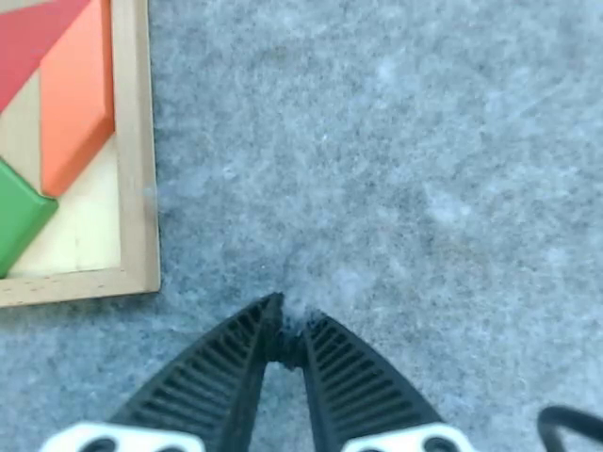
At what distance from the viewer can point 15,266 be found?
0.500 ft

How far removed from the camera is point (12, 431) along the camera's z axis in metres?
0.15

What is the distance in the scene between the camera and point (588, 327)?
12.2 cm

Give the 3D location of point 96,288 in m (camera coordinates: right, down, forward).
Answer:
(-0.071, 0.020, 0.140)

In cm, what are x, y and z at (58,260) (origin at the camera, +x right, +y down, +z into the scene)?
(-9.0, 1.2, 15.1)

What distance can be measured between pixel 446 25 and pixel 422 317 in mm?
94

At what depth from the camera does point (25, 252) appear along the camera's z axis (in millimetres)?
153

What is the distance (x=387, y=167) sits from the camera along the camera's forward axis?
137mm

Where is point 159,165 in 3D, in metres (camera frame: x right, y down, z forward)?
(-0.054, -0.022, 0.150)

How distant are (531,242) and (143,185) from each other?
12.5 cm

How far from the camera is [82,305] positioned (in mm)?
149

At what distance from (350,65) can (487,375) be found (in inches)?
4.19

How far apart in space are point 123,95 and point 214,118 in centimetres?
3.2

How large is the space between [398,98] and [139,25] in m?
0.10

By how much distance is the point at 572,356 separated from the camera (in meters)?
0.12

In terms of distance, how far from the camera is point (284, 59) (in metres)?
0.15

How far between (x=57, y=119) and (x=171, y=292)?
0.07 meters

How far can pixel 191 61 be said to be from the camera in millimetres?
153
